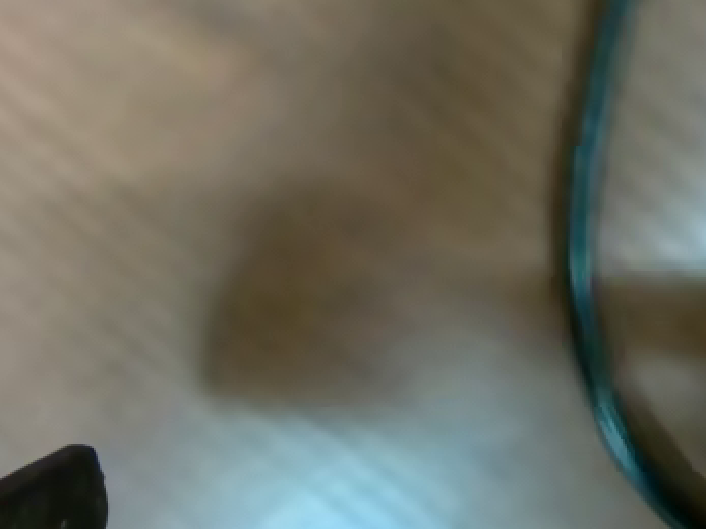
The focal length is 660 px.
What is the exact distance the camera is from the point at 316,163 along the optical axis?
0.333ft

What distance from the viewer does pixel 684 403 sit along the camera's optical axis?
90 millimetres

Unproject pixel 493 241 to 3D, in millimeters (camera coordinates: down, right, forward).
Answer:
(-3, 21, 95)

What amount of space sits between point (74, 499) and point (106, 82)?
0.207ft

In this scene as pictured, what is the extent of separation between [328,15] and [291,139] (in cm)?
1.9

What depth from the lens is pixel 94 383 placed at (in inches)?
4.87

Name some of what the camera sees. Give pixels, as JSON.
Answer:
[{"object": "cable", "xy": [582, 234]}]

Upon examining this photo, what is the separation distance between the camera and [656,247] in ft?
0.287

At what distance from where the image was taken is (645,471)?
0.094 metres

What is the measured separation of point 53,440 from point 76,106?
0.201 ft

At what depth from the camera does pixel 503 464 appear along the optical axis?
101mm

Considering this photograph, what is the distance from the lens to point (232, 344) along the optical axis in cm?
11.3

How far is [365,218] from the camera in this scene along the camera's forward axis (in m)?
0.101

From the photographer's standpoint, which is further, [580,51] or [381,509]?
[381,509]

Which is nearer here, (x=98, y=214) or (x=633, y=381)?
(x=633, y=381)

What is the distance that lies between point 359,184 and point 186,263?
3.3 centimetres

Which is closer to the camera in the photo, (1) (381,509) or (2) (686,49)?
(2) (686,49)

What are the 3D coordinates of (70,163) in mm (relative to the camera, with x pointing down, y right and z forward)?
(-17, -47, 116)
